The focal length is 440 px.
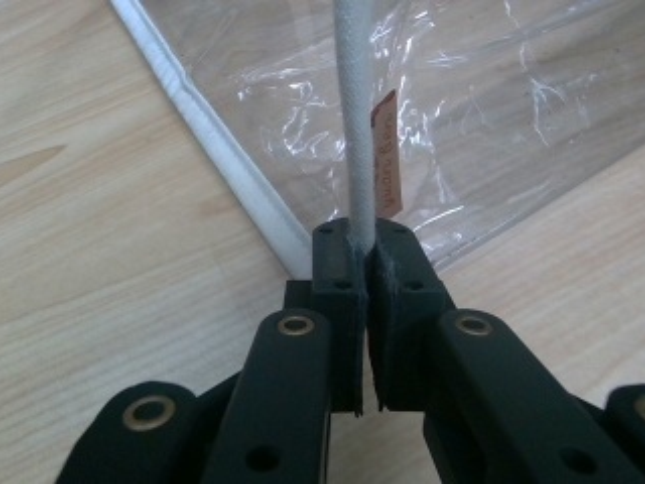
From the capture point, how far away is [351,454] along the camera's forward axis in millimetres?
107

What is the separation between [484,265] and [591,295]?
0.029m

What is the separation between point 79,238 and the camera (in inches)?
5.59

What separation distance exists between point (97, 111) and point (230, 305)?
10.0cm

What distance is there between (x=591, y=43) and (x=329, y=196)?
11.4 cm

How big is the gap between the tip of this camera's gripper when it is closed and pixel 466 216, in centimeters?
4.3

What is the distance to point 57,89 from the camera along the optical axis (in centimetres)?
17.5

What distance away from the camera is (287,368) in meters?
0.062

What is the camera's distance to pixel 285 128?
0.156 m

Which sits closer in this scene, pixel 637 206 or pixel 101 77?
pixel 637 206

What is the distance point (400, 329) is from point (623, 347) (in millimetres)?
74

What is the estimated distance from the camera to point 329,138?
6.19 inches

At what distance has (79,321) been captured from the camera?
0.423 feet

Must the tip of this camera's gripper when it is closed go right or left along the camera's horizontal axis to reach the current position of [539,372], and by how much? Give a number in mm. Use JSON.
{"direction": "right", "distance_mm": 21}

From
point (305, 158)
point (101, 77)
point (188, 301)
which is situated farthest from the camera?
point (101, 77)

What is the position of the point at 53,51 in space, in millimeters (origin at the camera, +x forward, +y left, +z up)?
(186, 116, 82)

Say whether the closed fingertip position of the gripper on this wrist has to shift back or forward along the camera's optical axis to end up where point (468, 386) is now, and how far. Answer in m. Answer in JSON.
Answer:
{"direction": "back", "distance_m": 0.054}

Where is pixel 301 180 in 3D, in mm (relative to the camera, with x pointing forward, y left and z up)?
(145, 7, 20)

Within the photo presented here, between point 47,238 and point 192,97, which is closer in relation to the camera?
point 47,238

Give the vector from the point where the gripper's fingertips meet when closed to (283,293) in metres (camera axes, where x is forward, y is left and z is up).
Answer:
(0.014, 0.020, -0.007)

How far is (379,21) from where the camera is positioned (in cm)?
17.2

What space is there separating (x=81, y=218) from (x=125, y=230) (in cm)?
1.8

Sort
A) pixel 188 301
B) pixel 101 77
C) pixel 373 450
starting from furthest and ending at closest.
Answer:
pixel 101 77 > pixel 188 301 > pixel 373 450

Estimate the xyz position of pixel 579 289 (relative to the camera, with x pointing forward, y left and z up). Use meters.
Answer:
(0.120, -0.071, -0.013)

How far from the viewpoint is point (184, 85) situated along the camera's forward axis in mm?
167

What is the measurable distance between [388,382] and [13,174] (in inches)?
6.10
